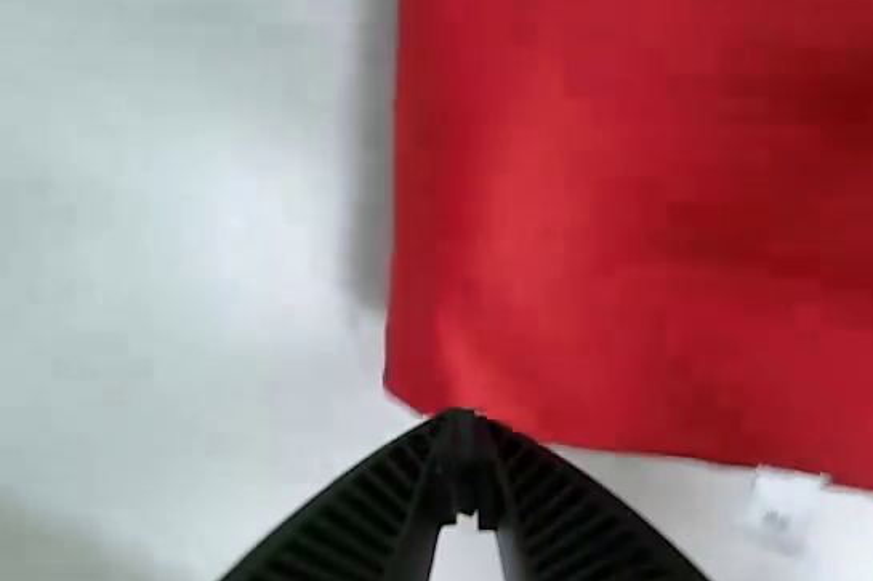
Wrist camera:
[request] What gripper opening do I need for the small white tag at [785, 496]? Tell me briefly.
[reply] Probably around 0.019 metres.
